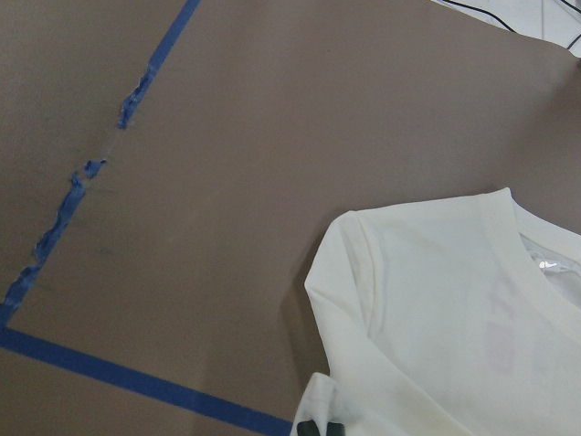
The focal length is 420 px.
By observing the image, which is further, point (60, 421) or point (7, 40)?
point (7, 40)

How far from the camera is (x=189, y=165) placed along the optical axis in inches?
11.10

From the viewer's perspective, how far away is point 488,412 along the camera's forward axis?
24.3 centimetres

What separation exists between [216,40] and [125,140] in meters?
0.115

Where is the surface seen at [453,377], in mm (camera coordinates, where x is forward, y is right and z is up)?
(249, 96, -94)

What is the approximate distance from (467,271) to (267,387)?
152 millimetres

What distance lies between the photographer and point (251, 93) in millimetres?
318

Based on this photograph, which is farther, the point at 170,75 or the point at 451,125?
the point at 451,125

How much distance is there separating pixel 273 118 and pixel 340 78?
0.072 m

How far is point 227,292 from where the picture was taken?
25.0 centimetres

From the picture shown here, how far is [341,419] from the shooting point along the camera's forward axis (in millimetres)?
174

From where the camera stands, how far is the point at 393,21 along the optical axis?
0.384m

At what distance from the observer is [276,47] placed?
1.126 ft

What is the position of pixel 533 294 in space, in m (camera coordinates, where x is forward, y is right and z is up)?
(0.285, 0.163, -0.052)

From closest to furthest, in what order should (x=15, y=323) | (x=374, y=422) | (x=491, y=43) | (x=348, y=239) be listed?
(x=374, y=422), (x=15, y=323), (x=348, y=239), (x=491, y=43)

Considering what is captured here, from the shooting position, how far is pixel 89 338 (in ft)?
0.738

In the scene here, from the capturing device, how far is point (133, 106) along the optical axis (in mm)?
294

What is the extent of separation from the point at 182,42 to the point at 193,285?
0.194 meters

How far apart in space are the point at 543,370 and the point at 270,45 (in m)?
0.301

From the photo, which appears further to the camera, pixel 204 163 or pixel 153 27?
pixel 153 27

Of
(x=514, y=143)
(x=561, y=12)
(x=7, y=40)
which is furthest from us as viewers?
(x=561, y=12)

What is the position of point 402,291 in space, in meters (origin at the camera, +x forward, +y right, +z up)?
(0.268, 0.071, -0.046)

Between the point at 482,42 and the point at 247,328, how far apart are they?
13.37 inches
